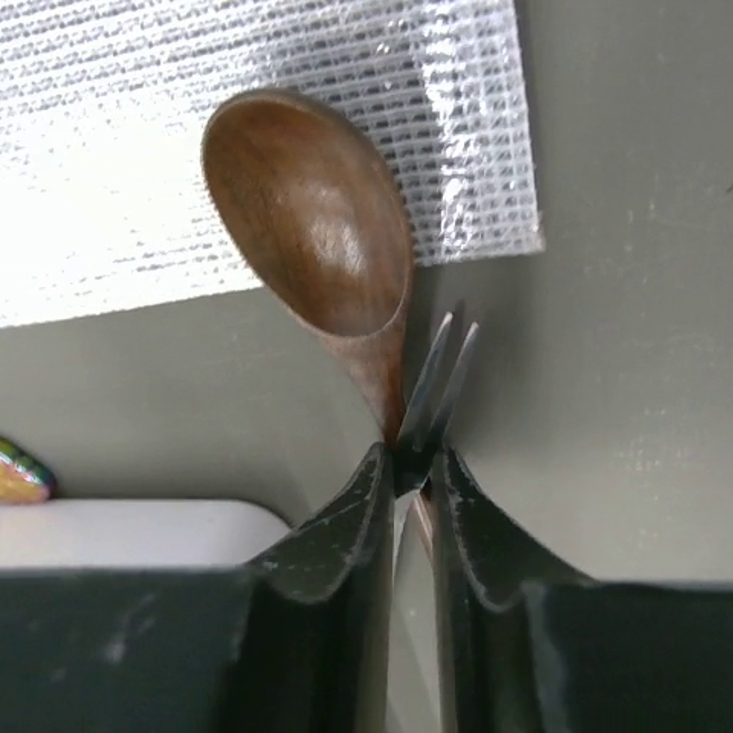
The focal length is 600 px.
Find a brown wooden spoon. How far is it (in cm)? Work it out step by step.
Location: (310, 214)
Edges: (276, 294), (405, 208)
Size in the image = sqrt((405 - 276)**2 + (294 - 208)**2) = 155 px
True size ~ 2.8 cm
Distance from the camera = focal length * true size / size in the image = 600 * 2.8 / 155 = 10.8 cm
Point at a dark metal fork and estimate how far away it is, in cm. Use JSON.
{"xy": [429, 382], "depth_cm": 13.3}
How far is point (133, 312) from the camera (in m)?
0.135
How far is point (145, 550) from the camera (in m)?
0.160
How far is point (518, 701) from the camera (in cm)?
3.8
